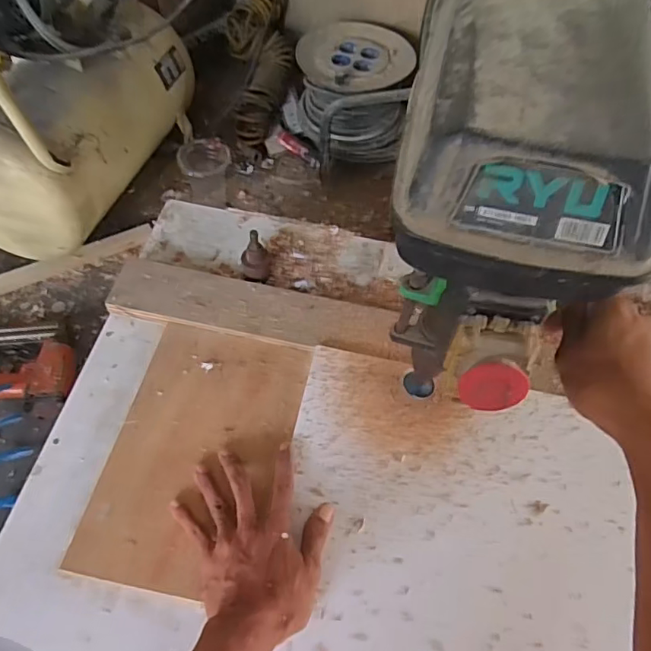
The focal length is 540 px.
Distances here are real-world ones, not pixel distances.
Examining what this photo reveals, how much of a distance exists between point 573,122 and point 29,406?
0.767 m

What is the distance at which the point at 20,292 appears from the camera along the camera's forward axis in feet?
2.959

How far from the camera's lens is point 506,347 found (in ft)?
1.040

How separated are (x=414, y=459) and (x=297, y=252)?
311 millimetres

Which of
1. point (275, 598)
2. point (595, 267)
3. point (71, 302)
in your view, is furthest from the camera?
point (71, 302)

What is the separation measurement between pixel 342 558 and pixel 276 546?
67mm

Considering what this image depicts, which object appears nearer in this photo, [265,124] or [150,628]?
[150,628]

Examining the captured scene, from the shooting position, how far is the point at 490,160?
26.8cm

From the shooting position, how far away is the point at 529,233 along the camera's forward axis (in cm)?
27.8

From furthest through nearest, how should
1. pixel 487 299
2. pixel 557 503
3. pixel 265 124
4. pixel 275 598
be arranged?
pixel 265 124 > pixel 557 503 > pixel 275 598 > pixel 487 299

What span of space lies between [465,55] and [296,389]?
37.4cm

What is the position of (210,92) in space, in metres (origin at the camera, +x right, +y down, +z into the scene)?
(-0.252, -0.509, 1.216)

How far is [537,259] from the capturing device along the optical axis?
0.916 ft

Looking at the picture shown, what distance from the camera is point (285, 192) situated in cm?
107.6

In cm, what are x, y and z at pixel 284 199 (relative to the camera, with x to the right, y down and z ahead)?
(-8.0, -24.4, 106.8)

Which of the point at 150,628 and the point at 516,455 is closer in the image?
the point at 150,628

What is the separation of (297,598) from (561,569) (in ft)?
0.817

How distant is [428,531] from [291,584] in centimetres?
14.1

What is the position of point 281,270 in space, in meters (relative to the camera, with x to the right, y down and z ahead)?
(-0.054, -0.068, 0.679)

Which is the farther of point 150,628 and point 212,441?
point 212,441

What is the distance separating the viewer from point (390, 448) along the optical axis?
53.8 cm

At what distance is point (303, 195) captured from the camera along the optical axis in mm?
1078

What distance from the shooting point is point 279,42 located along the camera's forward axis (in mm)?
1113
